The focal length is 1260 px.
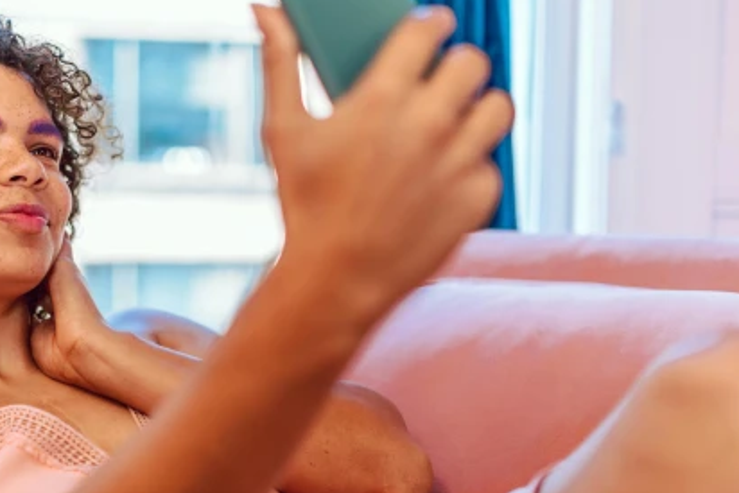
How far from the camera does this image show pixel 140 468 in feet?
2.19

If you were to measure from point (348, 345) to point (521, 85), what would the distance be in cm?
263

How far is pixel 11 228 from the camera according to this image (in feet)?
4.60

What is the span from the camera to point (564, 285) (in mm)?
1649

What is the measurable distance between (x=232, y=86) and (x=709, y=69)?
3.69 ft

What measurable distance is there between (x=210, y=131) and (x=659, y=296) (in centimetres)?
174

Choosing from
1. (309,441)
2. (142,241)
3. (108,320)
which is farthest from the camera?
(142,241)

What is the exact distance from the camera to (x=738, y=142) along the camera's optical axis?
3042mm

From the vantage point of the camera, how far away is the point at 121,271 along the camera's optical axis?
300 cm

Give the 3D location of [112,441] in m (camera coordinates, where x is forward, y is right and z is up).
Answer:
(1.42, -0.29, -0.22)

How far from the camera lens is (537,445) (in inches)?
57.8

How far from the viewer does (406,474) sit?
4.77ft

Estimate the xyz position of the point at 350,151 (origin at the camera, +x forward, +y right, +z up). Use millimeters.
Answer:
(612, -9, 45)

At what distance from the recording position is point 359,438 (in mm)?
1438

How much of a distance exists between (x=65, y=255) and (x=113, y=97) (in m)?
1.46

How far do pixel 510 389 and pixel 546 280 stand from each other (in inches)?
14.6

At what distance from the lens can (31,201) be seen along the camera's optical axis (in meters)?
1.42

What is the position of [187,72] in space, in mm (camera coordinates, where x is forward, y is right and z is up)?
(3052, -440, 419)

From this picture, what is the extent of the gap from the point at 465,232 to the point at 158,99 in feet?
8.14

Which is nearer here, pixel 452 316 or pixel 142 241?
pixel 452 316

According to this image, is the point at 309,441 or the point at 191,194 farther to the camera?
the point at 191,194

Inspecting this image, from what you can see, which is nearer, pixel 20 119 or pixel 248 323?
pixel 248 323

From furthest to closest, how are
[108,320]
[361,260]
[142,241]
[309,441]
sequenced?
[142,241]
[108,320]
[309,441]
[361,260]
